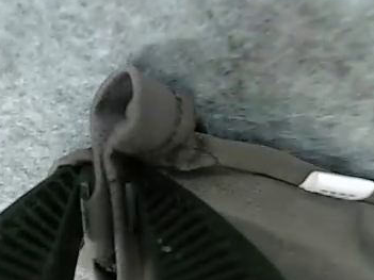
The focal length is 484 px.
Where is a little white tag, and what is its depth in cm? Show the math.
Location: (338, 185)
Opposite edges: (305, 181), (373, 192)
Span in the image = √((373 − 305)² + (192 − 181)²) = 69 px
Real span ≈ 1.9 cm
Depth = focal length × real span ÷ span in the image = 484 × 1.9 ÷ 69 = 13.3 cm
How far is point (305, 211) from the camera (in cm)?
13.0
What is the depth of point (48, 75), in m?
0.130
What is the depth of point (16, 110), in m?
0.142
